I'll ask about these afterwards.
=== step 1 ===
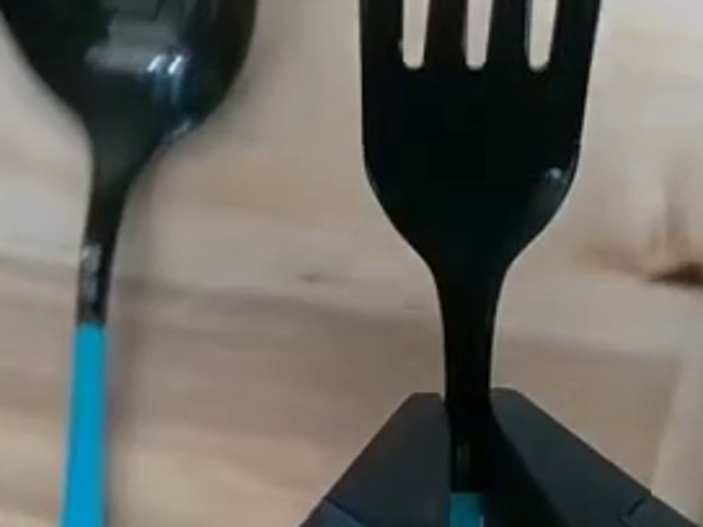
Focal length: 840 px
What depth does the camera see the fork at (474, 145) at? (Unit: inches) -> 3.9 in
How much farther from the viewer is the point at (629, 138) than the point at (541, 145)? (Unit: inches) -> 1.0 in
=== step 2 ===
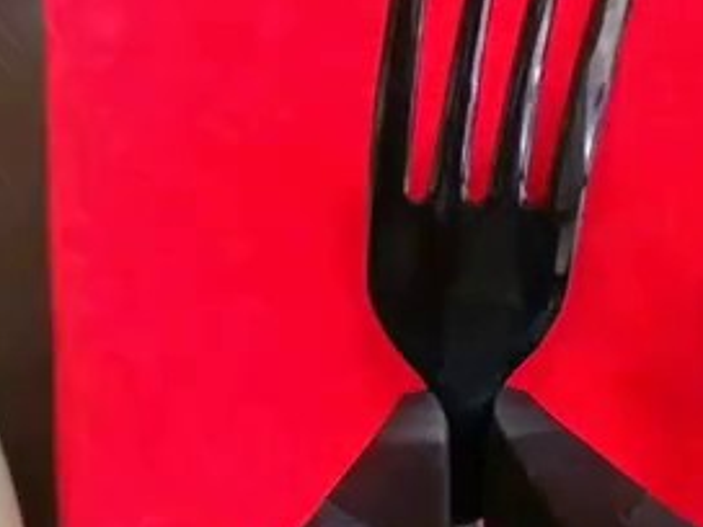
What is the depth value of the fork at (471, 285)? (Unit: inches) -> 4.0 in
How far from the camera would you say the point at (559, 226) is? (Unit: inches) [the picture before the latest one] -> 5.1 in
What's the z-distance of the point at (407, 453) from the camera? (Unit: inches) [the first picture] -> 3.3 in
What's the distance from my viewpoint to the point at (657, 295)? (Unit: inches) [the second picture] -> 4.4 in
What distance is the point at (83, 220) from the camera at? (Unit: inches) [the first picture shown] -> 5.5 in
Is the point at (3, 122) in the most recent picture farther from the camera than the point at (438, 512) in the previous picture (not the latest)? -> yes
